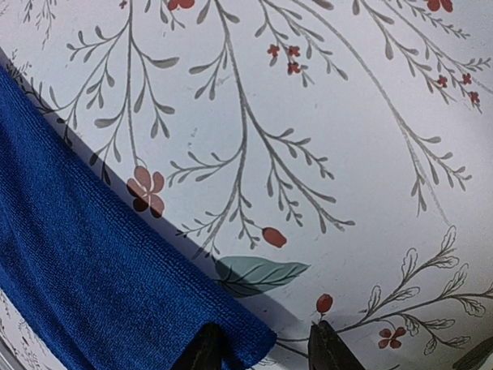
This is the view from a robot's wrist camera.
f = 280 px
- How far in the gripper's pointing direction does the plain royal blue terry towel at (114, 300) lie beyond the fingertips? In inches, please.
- 0.5 in
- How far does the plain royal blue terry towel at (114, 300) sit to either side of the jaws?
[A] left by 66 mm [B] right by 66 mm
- [A] left by 66 mm
